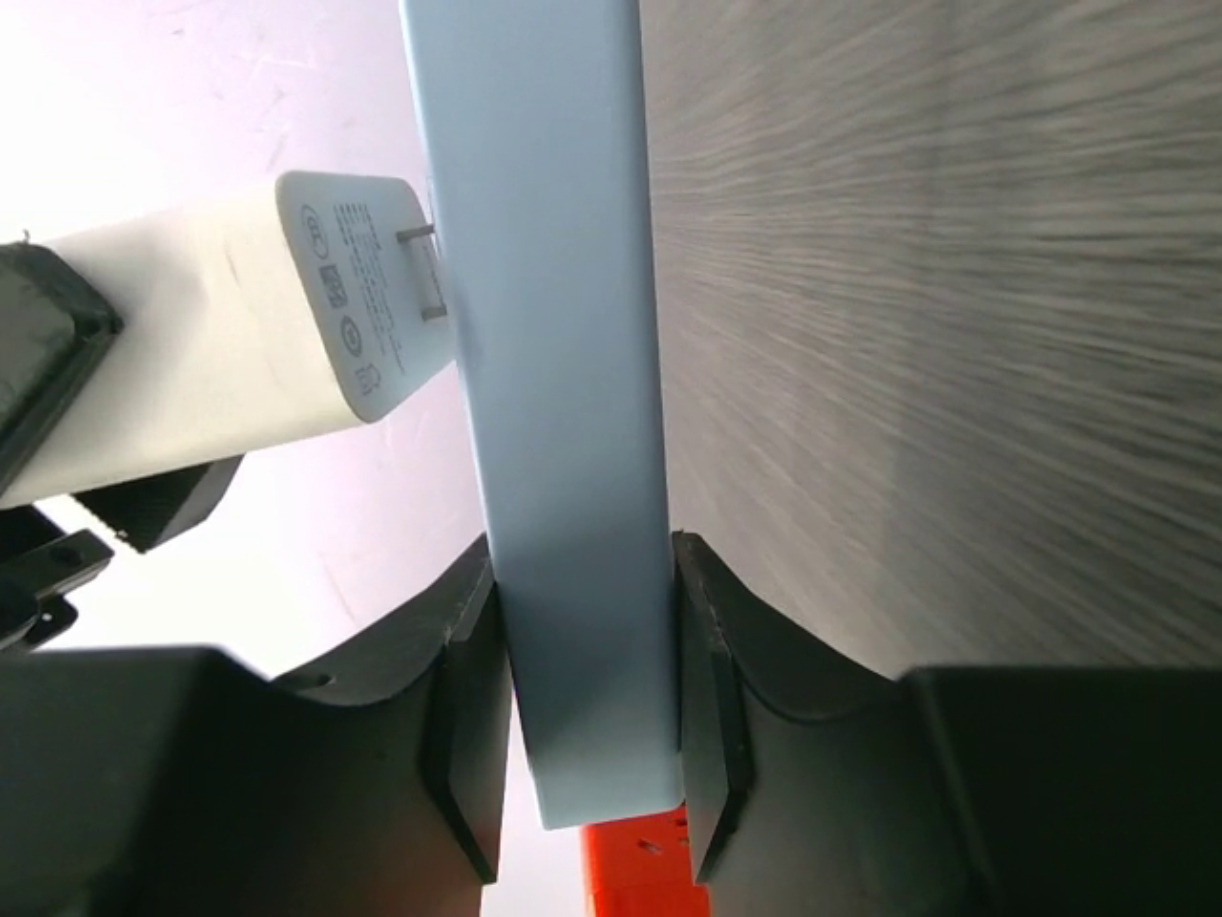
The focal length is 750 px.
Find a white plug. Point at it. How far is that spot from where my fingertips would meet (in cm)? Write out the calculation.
Where the fingertips would meet: pixel (599, 548), depth ≈ 14.9 cm
White plug: pixel (281, 310), depth ≈ 8.8 cm
Forward = object depth - fingertip depth = 8.8 - 14.9 = -6.1 cm
Right of the fingertips ≈ -3.6 cm
Down from the fingertips ≈ -3.5 cm
Straight-line distance = √(forward² + right² + down²) = √((-6.1)² + (-3.6)² + (-3.5)²) = 7.9 cm
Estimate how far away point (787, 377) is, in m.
0.199
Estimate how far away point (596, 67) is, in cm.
8.5
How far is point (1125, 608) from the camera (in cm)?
8.7
